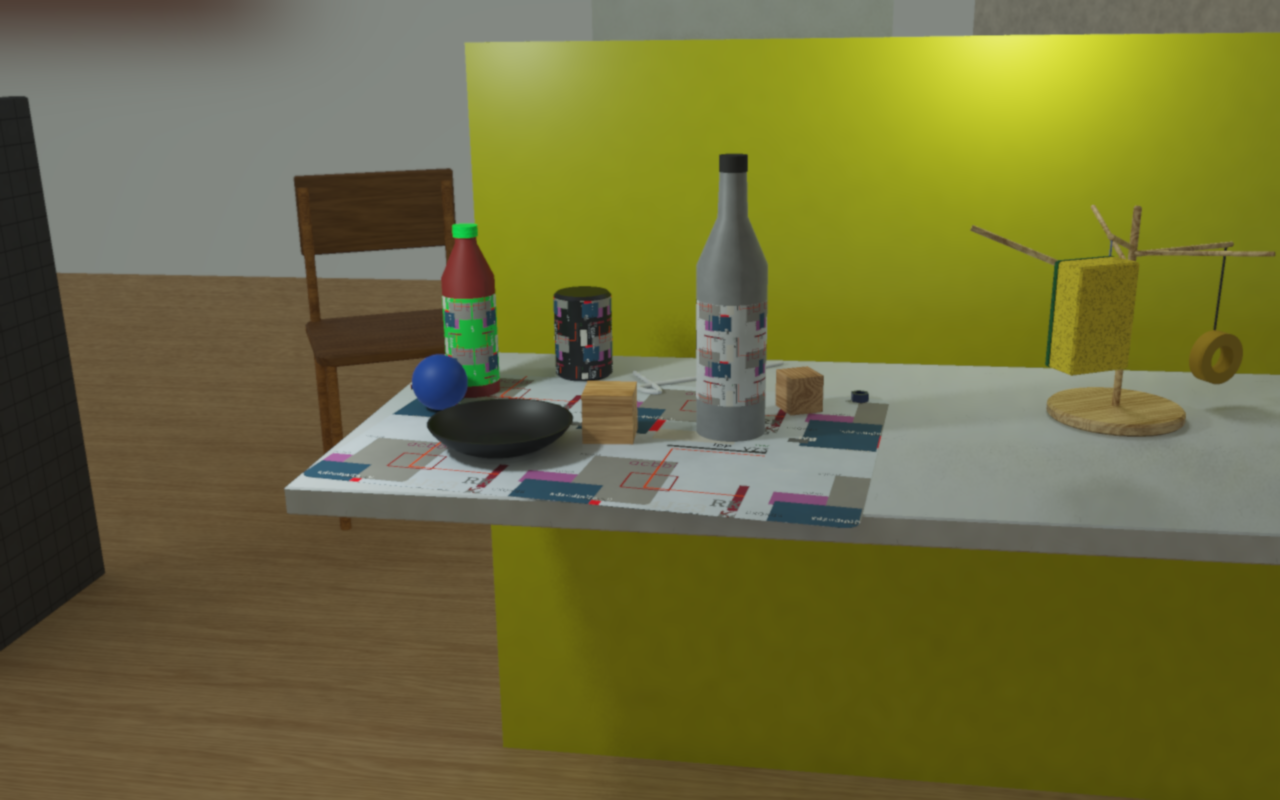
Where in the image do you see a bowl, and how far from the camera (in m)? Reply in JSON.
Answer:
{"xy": [500, 426], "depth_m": 1.304}

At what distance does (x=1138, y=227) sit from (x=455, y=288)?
0.77 metres

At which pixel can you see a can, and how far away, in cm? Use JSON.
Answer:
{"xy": [583, 333], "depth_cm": 147.0}

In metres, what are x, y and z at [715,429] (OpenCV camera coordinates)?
(0.082, 0.032, 1.266)

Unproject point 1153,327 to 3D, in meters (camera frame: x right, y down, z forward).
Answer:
(0.735, -0.104, 1.678)

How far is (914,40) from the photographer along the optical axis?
5.294 feet

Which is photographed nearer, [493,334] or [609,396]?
[609,396]

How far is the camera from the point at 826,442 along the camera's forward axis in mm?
1260

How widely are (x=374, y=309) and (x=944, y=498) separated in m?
4.58

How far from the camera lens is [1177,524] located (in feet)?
3.42

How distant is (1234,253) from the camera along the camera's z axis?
118.9cm

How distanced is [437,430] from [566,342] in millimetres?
279

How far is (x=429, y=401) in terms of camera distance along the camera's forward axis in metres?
1.36

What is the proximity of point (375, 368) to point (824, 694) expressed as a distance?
113.64 inches

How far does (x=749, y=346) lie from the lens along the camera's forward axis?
1237 millimetres

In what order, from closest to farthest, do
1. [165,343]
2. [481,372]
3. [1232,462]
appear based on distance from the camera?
[1232,462], [481,372], [165,343]

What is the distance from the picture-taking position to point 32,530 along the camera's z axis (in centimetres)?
248.9

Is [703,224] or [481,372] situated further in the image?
[703,224]

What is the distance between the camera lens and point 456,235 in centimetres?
139.2
